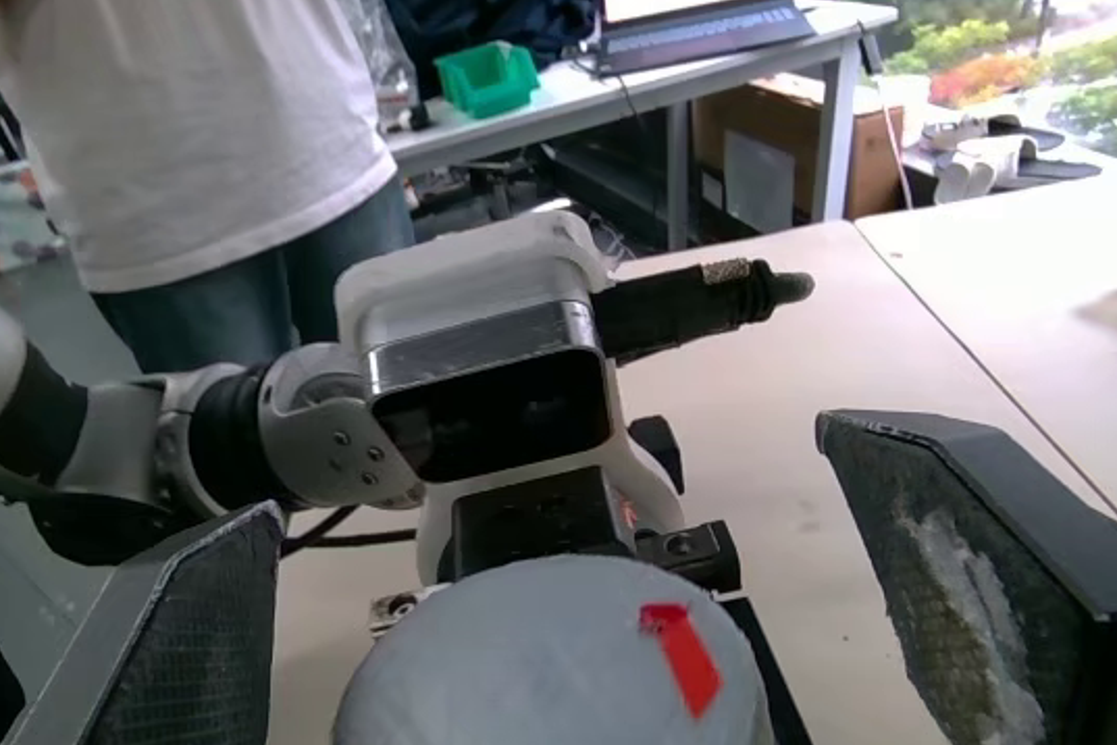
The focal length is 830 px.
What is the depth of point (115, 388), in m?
0.313
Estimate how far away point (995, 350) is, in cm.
46.5
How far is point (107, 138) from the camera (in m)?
0.825
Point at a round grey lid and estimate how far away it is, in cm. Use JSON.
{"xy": [521, 727], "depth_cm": 7.6}
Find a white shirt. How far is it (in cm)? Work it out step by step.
Pixel: (188, 92)
Edge pixels: (32, 153), (342, 19)
Size in the image = sqrt((342 - 32)**2 + (153 - 19)**2) = 338 px
Actual size ~ 35.4 cm
Depth = focal length * actual size / size in the image = 830 * 35.4 / 338 = 86.9 cm
